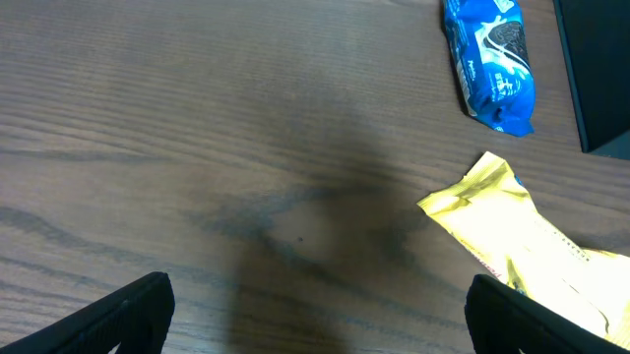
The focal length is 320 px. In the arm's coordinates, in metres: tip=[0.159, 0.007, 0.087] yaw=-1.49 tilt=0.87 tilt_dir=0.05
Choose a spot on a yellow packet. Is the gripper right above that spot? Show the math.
Yellow packet: at (567, 275)
Going straight down, the gripper lands at: (308, 304)
Offset right in the picture ≈ 0.135 m
Offset up in the picture ≈ 0.013 m
Picture right, in the arm's axes = (cos(yaw), sin(yaw)) = (cos(-1.49), sin(-1.49)) = (0.081, -0.997)
Picture up, in the arm's axes = (-sin(yaw), cos(yaw)) = (0.997, 0.081)
Move = offset right * picture right + offset up * picture up = 0.135 * (0.081, -0.997) + 0.013 * (0.997, 0.081) = (0.024, -0.134) m
New position = tip + move = (0.159, 0.007) + (0.024, -0.134) = (0.183, -0.127) m
Length of the move = sqrt(0.024^2 + (-0.134)^2) = 0.136 m
Lined up (within 0.02 m)? 0.136 >= 0.02, so no
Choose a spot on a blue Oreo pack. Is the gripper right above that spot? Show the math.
Blue Oreo pack: at (482, 21)
Going straight down, the gripper lands at: (308, 304)
Offset right in the picture ≈ 0.125 m
Offset up in the picture ≈ 0.196 m
Picture right, in the arm's axes = (cos(yaw), sin(yaw)) = (cos(-1.49), sin(-1.49)) = (0.081, -0.997)
Picture up, in the arm's axes = (-sin(yaw), cos(yaw)) = (0.997, 0.081)
Move = offset right * picture right + offset up * picture up = 0.125 * (0.081, -0.997) + 0.196 * (0.997, 0.081) = (0.206, -0.109) m
New position = tip + move = (0.159, 0.007) + (0.206, -0.109) = (0.365, -0.102) m
Length of the move = sqrt(0.206^2 + (-0.109)^2) = 0.233 m
Lined up (within 0.02 m)? 0.233 >= 0.02, so no
